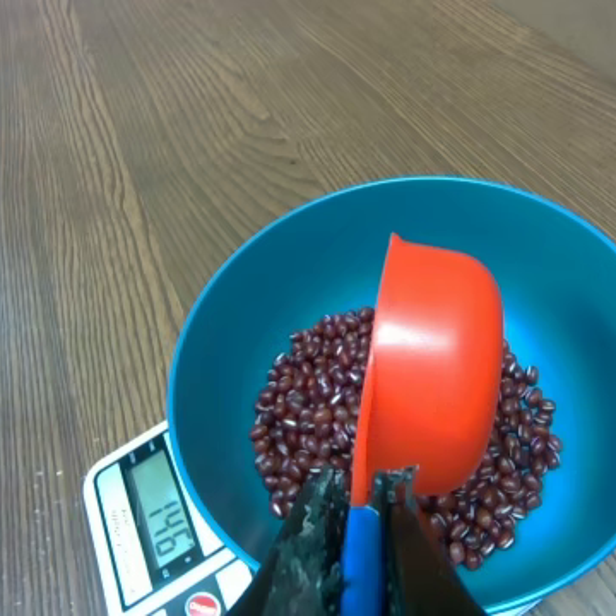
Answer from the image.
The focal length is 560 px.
### How far does the blue handle sit from the gripper fingertips in inches? Roughly is fine.
1

### Left of the end effector or right of it, where's the orange-red plastic scoop located at (437,339)?
right

### Tell me the gap between the fingertips and the blue bowl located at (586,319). Measure in inches. Roughly is fine.
6

### Going 3 inches along the direction the fingers point: short of the orange-red plastic scoop located at (437,339) still?
no

### Figure out if the end effector must move up or down in its own image frame to point at the orange-red plastic scoop located at (437,339).
up

